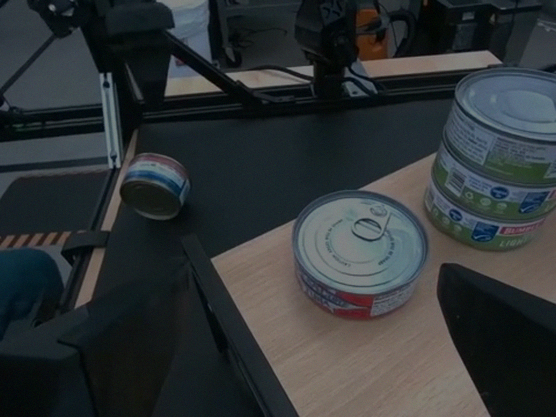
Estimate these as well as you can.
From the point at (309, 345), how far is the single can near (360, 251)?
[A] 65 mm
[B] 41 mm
A
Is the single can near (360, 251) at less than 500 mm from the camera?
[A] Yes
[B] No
A
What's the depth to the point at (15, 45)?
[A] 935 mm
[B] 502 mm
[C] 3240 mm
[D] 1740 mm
C
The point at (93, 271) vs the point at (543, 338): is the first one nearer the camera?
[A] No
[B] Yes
A
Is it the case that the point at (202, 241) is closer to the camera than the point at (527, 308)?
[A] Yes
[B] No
B
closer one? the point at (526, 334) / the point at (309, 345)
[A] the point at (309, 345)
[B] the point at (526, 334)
B
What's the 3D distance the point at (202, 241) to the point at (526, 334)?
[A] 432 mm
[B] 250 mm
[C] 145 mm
A
